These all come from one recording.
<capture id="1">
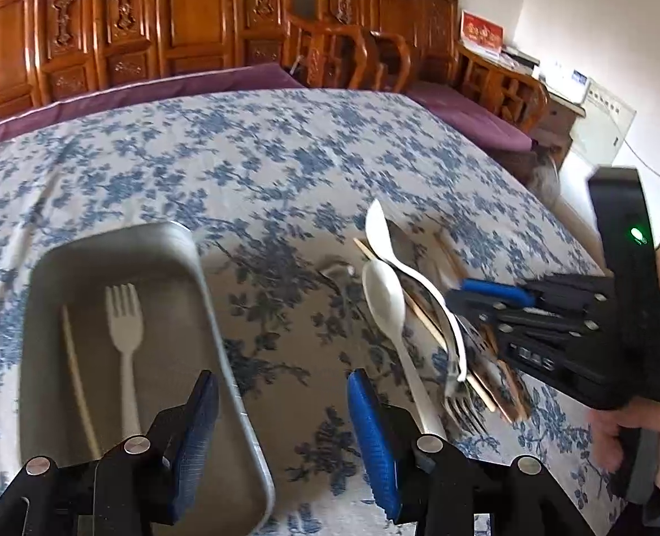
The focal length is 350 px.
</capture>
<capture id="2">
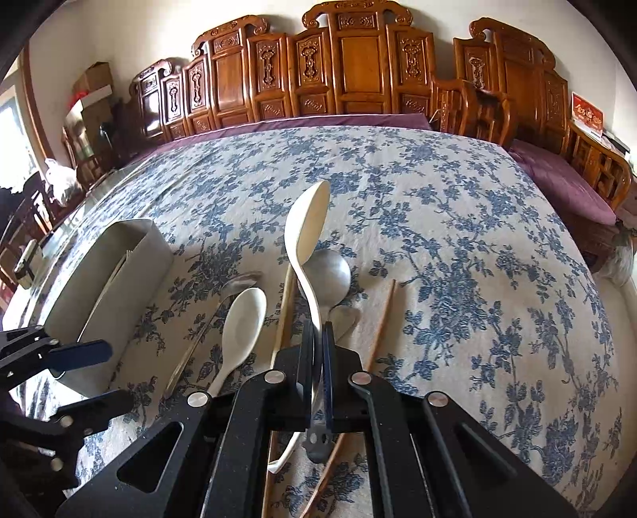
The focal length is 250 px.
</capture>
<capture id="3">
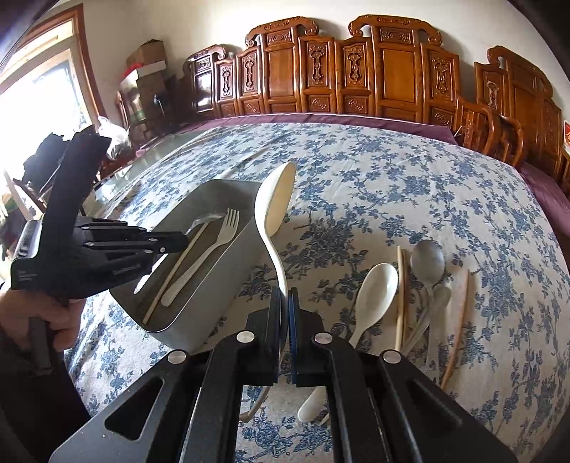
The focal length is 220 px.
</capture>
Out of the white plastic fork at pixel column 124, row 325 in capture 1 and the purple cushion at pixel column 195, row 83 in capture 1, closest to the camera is the white plastic fork.
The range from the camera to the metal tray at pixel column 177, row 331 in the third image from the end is 22 centimetres.
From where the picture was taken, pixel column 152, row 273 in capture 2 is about 22 centimetres away.
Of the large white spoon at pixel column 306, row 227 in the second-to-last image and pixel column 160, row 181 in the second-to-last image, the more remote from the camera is pixel column 160, row 181 in the second-to-last image.
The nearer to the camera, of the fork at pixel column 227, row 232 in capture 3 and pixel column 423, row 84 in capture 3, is the fork at pixel column 227, row 232 in capture 3.
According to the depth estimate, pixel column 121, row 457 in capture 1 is 6 centimetres from the camera.
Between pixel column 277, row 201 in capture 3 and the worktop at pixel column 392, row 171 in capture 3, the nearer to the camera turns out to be pixel column 277, row 201 in capture 3.
